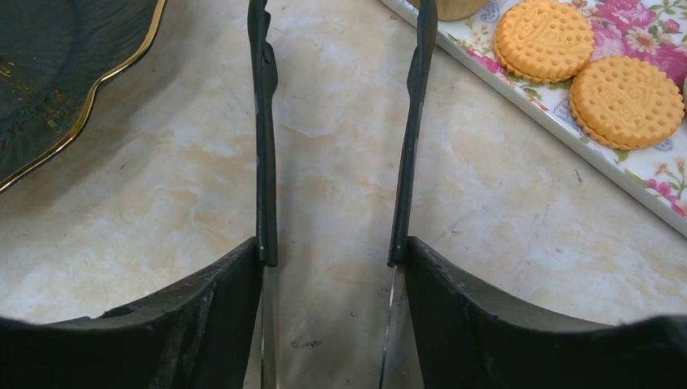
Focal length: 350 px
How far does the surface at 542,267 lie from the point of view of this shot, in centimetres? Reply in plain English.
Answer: The surface at 542,267 lies at roughly 15.0 centimetres from the camera.
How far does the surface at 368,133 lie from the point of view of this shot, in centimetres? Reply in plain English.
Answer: The surface at 368,133 lies at roughly 17.3 centimetres from the camera.
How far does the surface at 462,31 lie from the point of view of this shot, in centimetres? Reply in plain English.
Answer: The surface at 462,31 lies at roughly 19.2 centimetres from the camera.
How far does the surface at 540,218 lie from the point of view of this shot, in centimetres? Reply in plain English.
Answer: The surface at 540,218 lies at roughly 15.7 centimetres from the camera.
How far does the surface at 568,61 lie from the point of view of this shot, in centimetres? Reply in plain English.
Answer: The surface at 568,61 lies at roughly 17.0 centimetres from the camera.
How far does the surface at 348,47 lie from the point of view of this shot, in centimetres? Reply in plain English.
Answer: The surface at 348,47 lies at roughly 19.2 centimetres from the camera.
